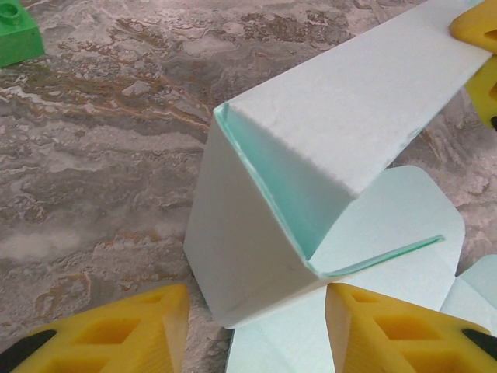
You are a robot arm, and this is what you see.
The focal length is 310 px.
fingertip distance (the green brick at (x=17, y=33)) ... 162 millimetres
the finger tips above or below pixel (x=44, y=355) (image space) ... above
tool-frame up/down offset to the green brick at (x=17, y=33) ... 75 millimetres up
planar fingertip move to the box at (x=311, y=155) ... 11 millimetres right and 50 millimetres up
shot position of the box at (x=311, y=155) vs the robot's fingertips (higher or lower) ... higher
